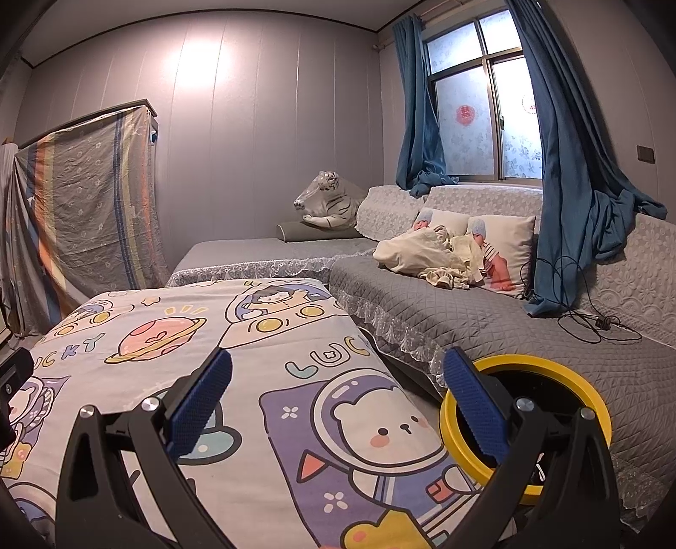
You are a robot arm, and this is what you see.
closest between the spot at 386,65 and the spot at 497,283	the spot at 497,283
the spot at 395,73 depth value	2.11 metres
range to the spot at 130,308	0.46 metres
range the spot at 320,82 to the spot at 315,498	2.86 metres
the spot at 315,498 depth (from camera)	0.14 metres
